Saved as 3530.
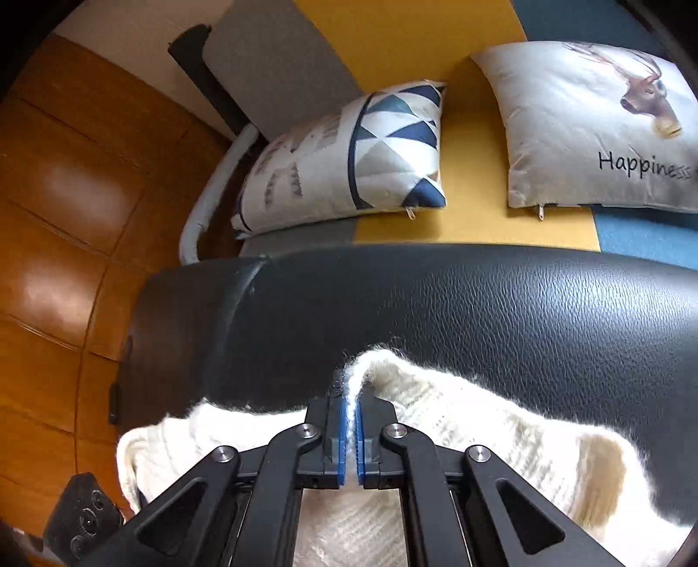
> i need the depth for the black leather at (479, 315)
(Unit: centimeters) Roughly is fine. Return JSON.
{"value_cm": 11}
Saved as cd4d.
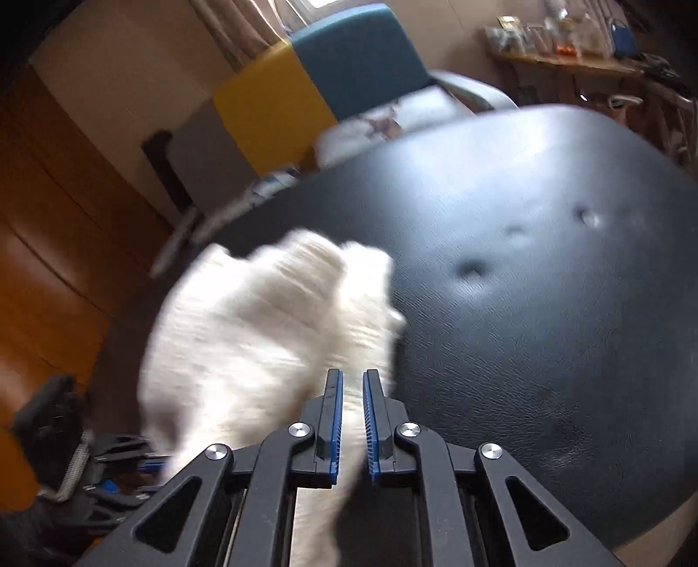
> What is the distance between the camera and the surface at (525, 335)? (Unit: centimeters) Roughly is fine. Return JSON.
{"value_cm": 14}
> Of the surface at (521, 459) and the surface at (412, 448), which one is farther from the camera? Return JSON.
{"value": "surface at (521, 459)"}
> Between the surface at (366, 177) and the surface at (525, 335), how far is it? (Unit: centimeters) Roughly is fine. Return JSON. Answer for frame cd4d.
{"value_cm": 30}
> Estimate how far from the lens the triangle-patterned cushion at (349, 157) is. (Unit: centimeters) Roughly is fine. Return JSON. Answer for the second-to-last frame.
{"value_cm": 37}
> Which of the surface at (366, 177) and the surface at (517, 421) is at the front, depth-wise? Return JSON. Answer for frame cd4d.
{"value": "surface at (517, 421)"}
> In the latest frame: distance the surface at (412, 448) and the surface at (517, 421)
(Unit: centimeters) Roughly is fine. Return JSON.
{"value_cm": 9}
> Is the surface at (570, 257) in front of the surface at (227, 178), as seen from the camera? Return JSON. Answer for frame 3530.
{"value": true}
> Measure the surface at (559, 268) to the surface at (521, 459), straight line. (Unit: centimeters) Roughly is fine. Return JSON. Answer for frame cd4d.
{"value_cm": 13}
